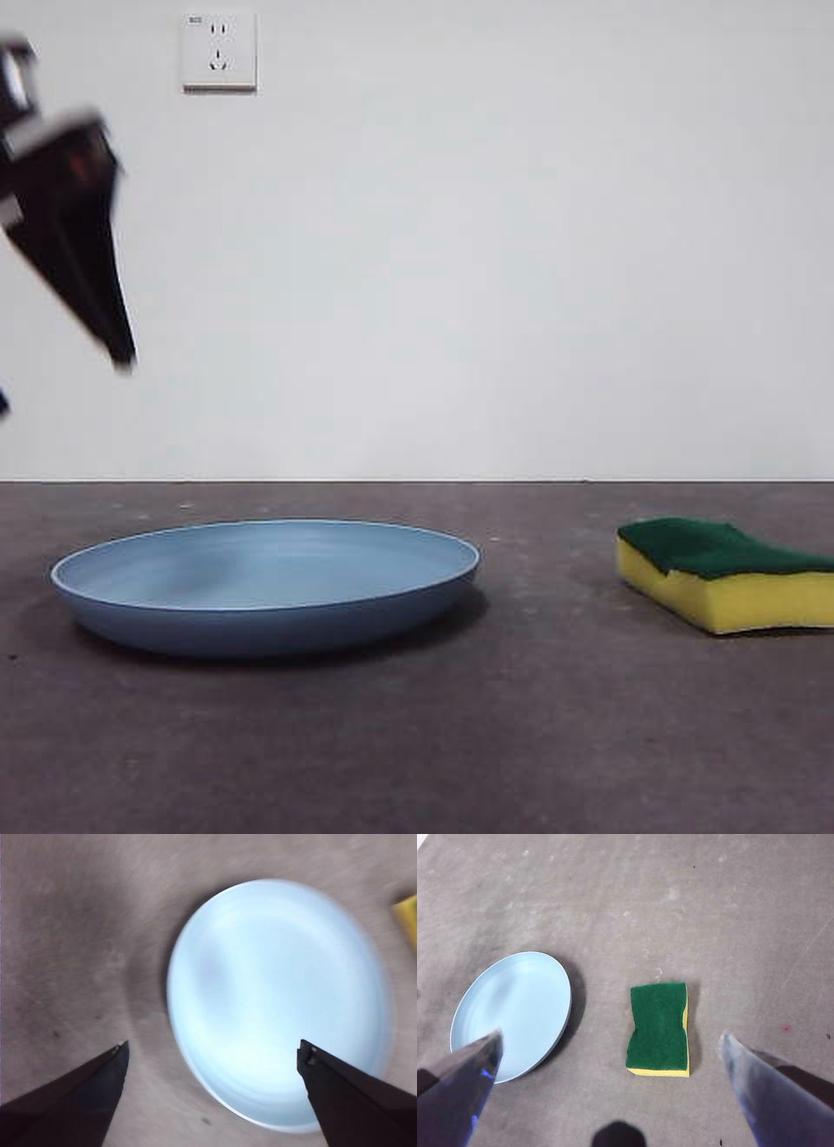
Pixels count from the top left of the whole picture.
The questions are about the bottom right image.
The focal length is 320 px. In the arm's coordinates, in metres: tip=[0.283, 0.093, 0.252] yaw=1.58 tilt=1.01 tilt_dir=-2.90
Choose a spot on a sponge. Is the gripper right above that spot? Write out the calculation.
Sponge: at (659, 1029)
Spot straight below the gripper: (691, 1131)
Offset right in the picture ≈ -0.017 m
Offset up in the picture ≈ 0.096 m
Picture right, in the arm's axes = (cos(yaw), sin(yaw)) = (cos(1.58), sin(1.58)) = (-0.009, 1.000)
Picture up, in the arm's axes = (-sin(yaw), cos(yaw)) = (-1.000, -0.009)
Move = offset right × picture right + offset up × picture up = -0.017 × (-0.009, 1.000) + 0.096 × (-1.000, -0.009) = (-0.096, -0.018) m
Target = tip + move = (0.283, 0.093) + (-0.096, -0.018) = (0.187, 0.075) m
Length of the move = √((-0.096)² + (-0.018)²) = 0.098 m
Lined up (within 0.02 m)? 0.098 ≥ 0.02, so no
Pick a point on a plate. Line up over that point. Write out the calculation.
Plate: at (512, 1015)
Spot straight below the gripper: (691, 1131)
Offset right in the picture ≈ -0.236 m
Offset up in the picture ≈ 0.162 m
Picture right, in the arm's axes = (cos(yaw), sin(yaw)) = (cos(1.58), sin(1.58)) = (-0.009, 1.000)
Picture up, in the arm's axes = (-sin(yaw), cos(yaw)) = (-1.000, -0.009)
Move = offset right × picture right + offset up × picture up = -0.236 × (-0.009, 1.000) + 0.162 × (-1.000, -0.009) = (-0.160, -0.237) m
Target = tip + move = (0.283, 0.093) + (-0.160, -0.237) = (0.123, -0.144) m
Length of the move = √((-0.160)² + (-0.237)²) = 0.286 m
Lined up already (within 0.02 m)? 0.286 ≥ 0.02, so no
